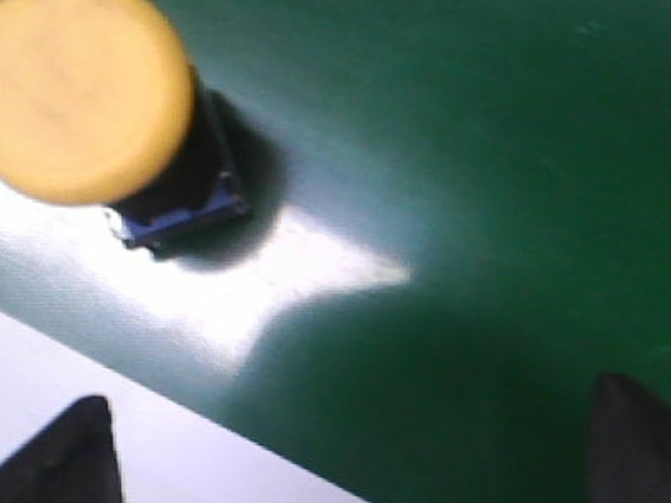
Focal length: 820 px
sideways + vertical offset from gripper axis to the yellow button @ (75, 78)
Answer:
Shift 1.8 in left and 1.8 in up.
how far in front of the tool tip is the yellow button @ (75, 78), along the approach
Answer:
About 1.4 in, forward only.
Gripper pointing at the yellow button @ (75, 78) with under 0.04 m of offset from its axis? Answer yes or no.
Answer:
No.
